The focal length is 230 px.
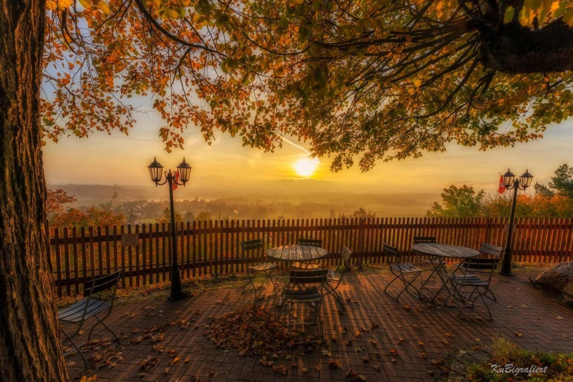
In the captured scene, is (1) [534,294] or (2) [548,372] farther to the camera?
(1) [534,294]

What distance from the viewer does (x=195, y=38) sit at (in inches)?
177

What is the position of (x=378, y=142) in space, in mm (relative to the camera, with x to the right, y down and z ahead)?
(3558, -1886, 8938)

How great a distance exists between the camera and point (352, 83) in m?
4.07

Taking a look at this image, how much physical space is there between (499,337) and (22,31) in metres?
6.70

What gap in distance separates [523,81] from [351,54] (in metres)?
3.81

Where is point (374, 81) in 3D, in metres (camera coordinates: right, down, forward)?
(2.07, -2.58, 5.45)

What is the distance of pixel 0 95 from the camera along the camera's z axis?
1.24m

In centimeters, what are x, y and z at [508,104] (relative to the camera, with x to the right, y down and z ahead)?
(414, -162, 431)

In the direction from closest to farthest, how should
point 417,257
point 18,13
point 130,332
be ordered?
point 18,13 < point 130,332 < point 417,257

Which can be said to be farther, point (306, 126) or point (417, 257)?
point (306, 126)

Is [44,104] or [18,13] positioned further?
[44,104]

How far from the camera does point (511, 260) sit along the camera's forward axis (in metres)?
7.52

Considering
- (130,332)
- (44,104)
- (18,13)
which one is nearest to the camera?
(18,13)

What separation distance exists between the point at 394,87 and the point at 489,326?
5149mm

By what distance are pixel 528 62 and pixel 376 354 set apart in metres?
4.29

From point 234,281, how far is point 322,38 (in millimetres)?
5937

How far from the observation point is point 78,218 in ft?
41.1

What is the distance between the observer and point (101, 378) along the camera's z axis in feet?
9.68

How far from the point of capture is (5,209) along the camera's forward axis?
125 centimetres

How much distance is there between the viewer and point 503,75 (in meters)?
5.65

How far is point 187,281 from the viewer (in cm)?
624

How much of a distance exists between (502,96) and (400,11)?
3.65 meters
